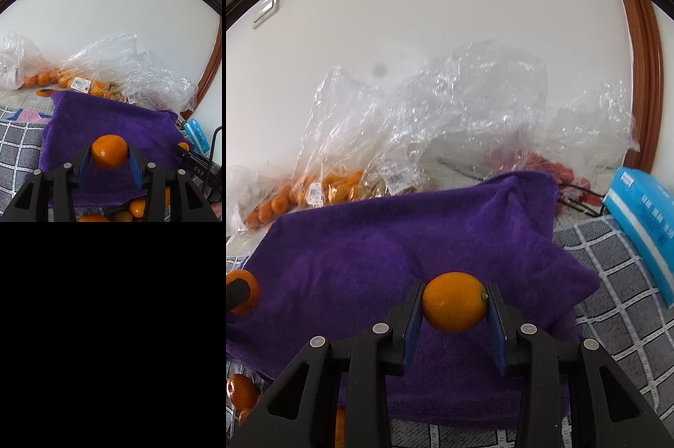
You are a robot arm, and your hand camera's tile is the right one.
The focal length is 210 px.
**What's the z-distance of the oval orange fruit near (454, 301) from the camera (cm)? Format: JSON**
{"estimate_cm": 9.4}

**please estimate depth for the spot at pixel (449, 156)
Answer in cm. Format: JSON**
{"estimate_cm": 24.8}

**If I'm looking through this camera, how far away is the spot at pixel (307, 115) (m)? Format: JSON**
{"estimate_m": 0.310}

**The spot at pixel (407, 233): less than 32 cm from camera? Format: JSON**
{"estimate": true}

